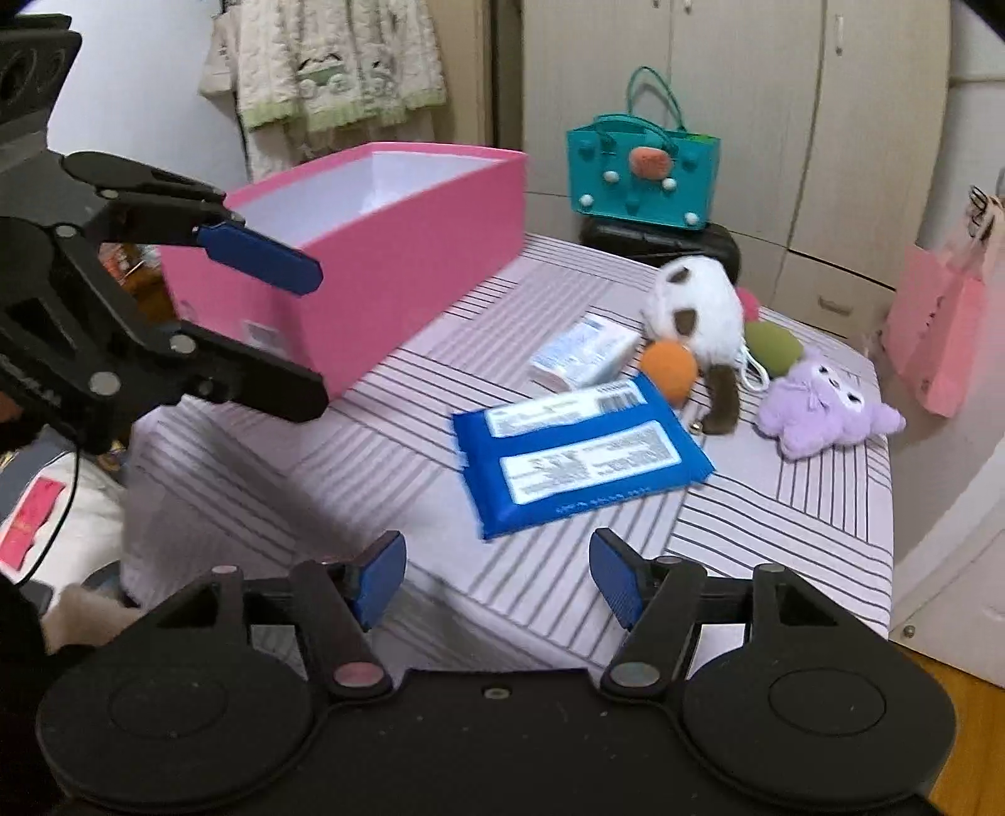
<question>Which is the more compact object in reality, the orange ball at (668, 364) or the white plush at (717, 338)?</question>
<answer>orange ball</answer>
<question>in the image, relative to the blue packet, is the white plush at (717, 338) left or right?</question>
<answer>right</answer>
<question>Quick one: in the image, is the blue packet right of the purple plush at (811, 409) or left of it?</question>
<answer>left</answer>
<question>Hey, how would you shift the blue packet at (553, 457) so it ends up where the orange ball at (668, 364) is? Use the camera's left/right, up/down and forward/back. (in inches) A rough figure will do. Positive means right and up and forward.</question>
<answer>3, 2, 2</answer>
